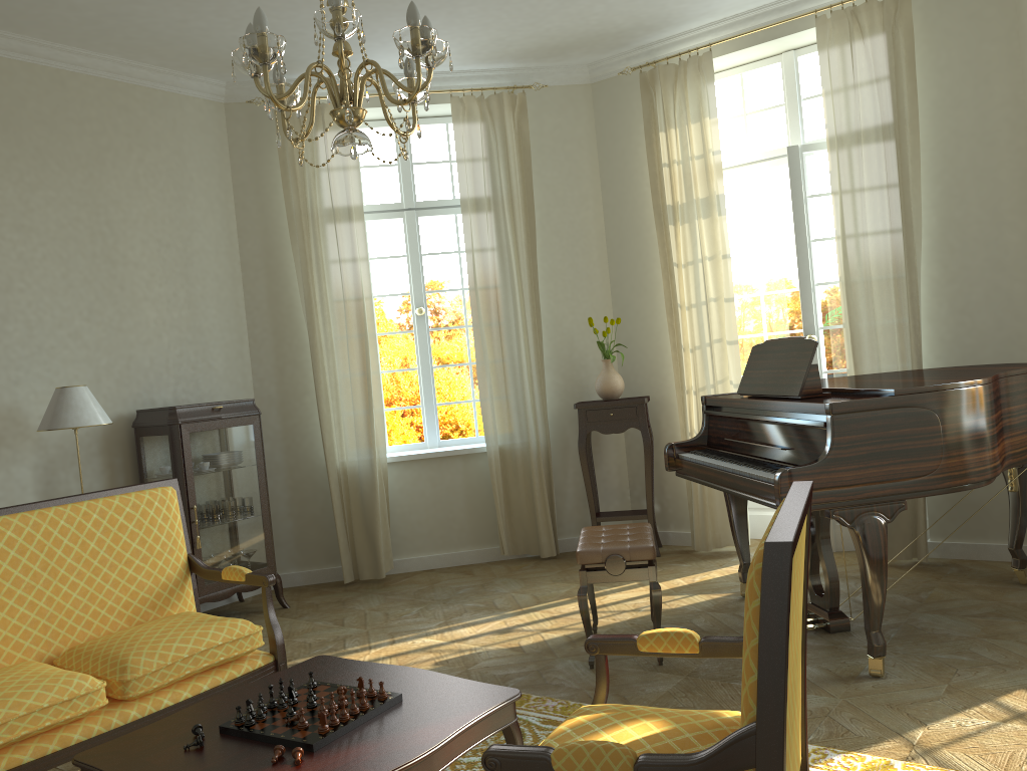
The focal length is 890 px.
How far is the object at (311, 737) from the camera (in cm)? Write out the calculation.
Endpoints: (220, 732), (401, 694)
True size ≈ 52.4 cm
Size in the image = √((401 - 220)² + (732 - 694)²) = 185 px
Distance = focal length × true size / size in the image = 890 × 52.4 / 185 = 252.1 cm
